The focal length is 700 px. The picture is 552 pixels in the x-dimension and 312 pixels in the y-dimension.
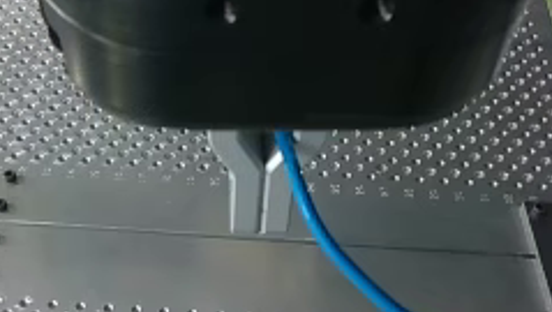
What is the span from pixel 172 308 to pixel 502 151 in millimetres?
321

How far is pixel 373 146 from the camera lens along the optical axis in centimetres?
61.8

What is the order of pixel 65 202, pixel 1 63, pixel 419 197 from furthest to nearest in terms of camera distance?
pixel 1 63
pixel 419 197
pixel 65 202

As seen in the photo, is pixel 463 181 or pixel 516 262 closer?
pixel 516 262

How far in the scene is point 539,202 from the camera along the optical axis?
58.8cm

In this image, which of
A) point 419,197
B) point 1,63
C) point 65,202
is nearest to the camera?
point 65,202

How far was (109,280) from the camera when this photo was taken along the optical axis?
1.642 feet

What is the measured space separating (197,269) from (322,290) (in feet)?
0.304

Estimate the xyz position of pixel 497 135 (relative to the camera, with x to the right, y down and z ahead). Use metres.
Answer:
(0.194, -0.018, 0.641)

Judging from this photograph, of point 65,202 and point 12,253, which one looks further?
point 65,202

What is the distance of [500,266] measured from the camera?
0.545 meters

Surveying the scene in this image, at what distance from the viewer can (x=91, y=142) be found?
1.942 feet

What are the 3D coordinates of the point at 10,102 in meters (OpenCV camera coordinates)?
(-0.238, -0.048, 0.615)

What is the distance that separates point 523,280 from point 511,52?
0.892ft

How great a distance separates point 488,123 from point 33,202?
402mm

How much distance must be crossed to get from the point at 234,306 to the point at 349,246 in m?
0.105

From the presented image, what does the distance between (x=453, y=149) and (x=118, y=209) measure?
29.2 centimetres

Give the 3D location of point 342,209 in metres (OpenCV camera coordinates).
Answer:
(0.053, 0.043, 0.568)

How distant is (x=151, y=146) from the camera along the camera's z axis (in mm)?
594

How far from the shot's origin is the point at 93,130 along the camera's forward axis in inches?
23.63

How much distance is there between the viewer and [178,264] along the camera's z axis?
516mm

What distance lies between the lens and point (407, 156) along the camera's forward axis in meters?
0.615

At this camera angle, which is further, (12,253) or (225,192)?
(225,192)
